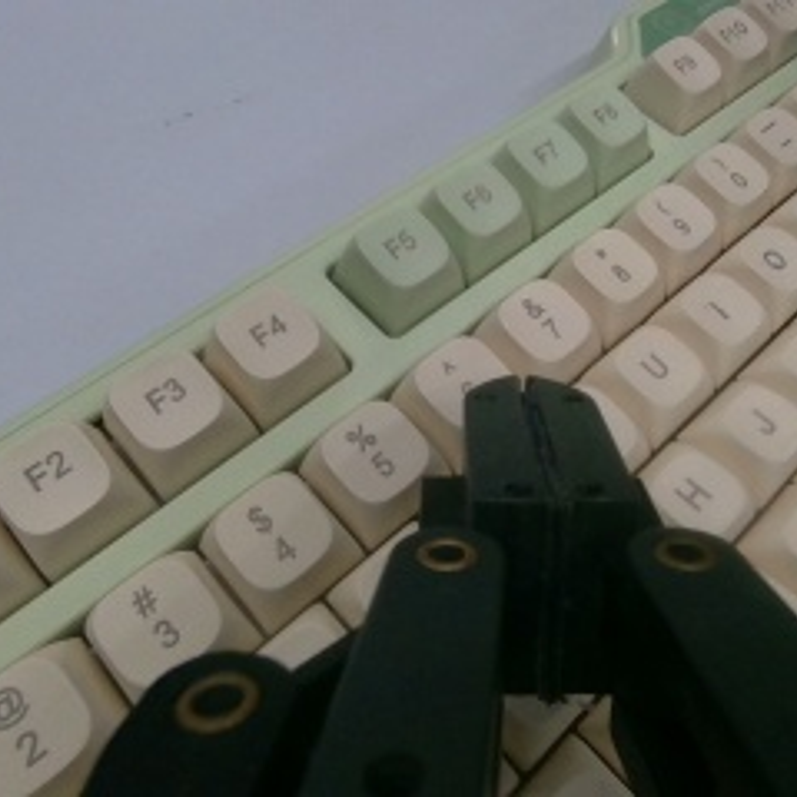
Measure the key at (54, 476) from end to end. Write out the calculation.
True span ≈ 1.9 cm
Endpoints: (24, 435), (102, 543)
Apparent span = √((102 - 24)² + (543 - 435)²) = 133 px
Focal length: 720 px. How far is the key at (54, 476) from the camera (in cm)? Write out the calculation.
Distance = focal length × true span / apparent span = 720 × 1.9 / 133 = 10.3 cm
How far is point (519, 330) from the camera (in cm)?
12.3
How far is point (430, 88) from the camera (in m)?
0.215
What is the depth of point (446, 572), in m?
0.068
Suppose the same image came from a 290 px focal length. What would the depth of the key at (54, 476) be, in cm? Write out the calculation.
Distance = focal length × true span / apparent span = 290 × 1.9 / 133 = 4.1 cm
